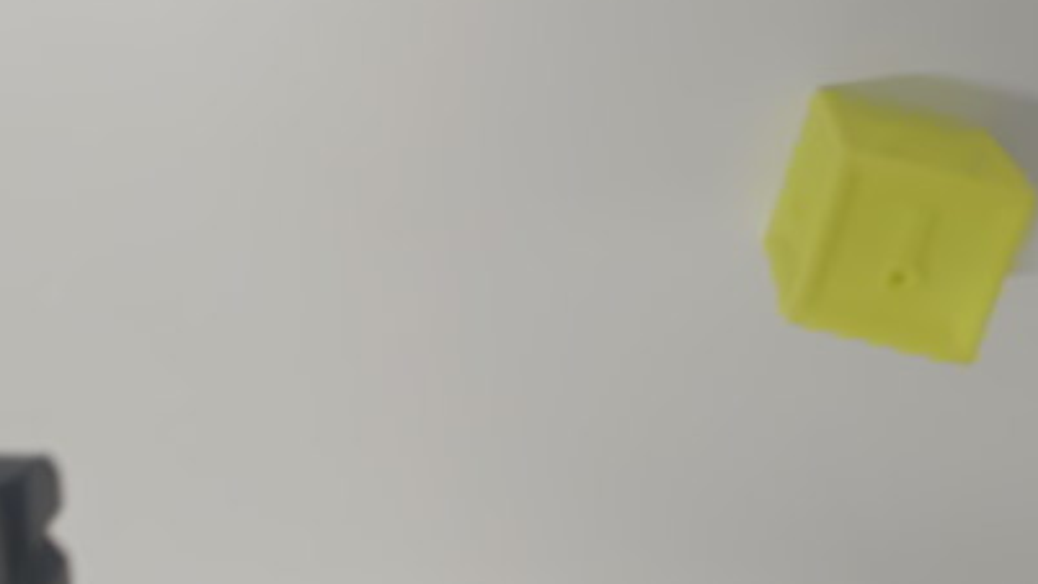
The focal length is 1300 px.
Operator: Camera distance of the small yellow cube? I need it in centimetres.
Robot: 35.2 centimeters.
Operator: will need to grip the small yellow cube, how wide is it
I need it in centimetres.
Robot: 6.7 centimeters.
